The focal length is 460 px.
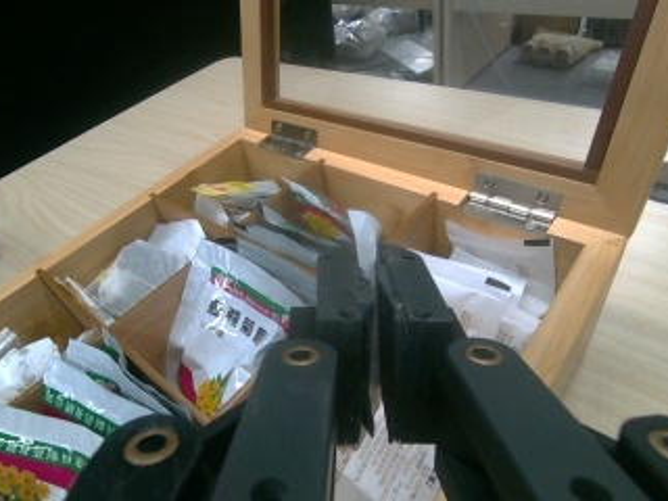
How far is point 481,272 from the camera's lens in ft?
0.640

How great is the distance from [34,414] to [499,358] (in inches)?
6.16

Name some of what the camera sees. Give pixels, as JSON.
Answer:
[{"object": "white packet", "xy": [362, 241]}]

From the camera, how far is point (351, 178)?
24.1 centimetres

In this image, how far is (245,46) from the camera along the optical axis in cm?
27.4

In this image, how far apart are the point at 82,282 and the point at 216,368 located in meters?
0.099

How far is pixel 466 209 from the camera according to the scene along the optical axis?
0.679 ft

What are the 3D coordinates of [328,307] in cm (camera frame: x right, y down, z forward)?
(-0.1, 1.0, 8.1)

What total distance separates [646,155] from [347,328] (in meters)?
0.149

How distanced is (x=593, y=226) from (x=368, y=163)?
110 millimetres

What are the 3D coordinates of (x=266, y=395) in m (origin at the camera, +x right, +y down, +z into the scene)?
(-0.009, 0.020, 0.062)

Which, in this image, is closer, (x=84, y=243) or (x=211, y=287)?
(x=211, y=287)

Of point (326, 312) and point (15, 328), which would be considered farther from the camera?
point (15, 328)

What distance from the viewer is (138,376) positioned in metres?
0.175

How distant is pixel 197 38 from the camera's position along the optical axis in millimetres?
1047

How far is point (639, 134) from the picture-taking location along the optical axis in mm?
165

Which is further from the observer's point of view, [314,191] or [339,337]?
[314,191]

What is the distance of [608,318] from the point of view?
23.7cm
